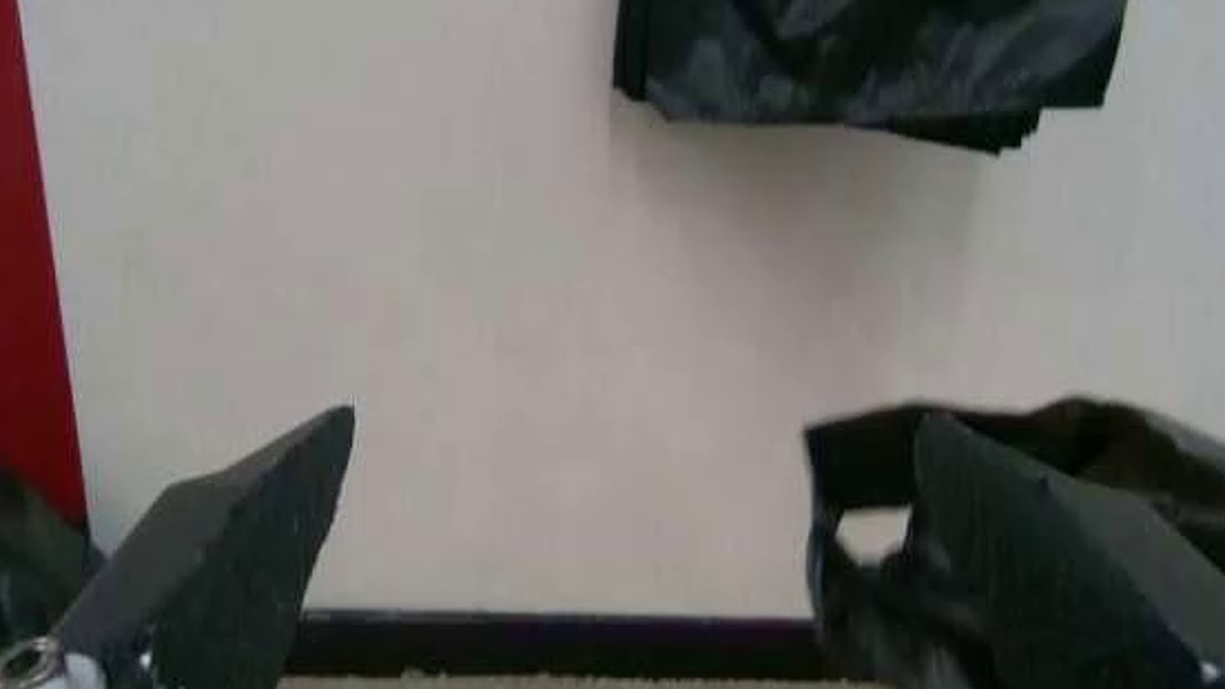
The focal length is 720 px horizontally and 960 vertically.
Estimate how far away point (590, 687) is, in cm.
67.3
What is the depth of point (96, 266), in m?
0.543
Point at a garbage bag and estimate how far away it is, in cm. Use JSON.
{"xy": [940, 21], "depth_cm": 45.7}
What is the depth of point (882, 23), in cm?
47.0
